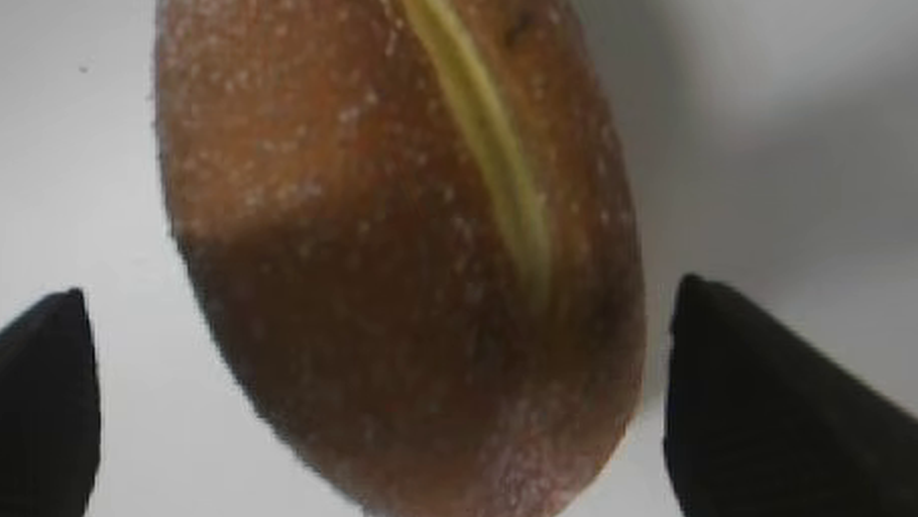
the bread seen at (388, 166) distance from viewpoint: 10.9 cm
the bread seen at (388, 166) sideways distance from gripper: Right by 0.1 cm
